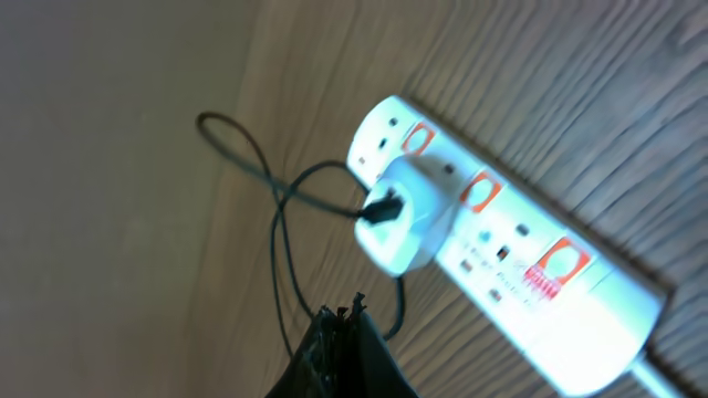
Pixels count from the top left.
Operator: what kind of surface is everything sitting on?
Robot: it's a brown surface with a wood grain look.
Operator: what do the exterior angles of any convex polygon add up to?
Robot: 360 degrees
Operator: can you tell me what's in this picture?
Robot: a white power strip with orange switches lies on a wood-look surface, with a white charger plugged in and a black cable looping off to the left, and a dark gripper tip at the bottom.
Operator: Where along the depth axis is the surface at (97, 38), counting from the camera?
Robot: The depth is 359 mm.
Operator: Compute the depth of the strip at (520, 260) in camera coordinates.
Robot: 186 mm from the camera.
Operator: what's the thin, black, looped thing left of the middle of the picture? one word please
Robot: cable
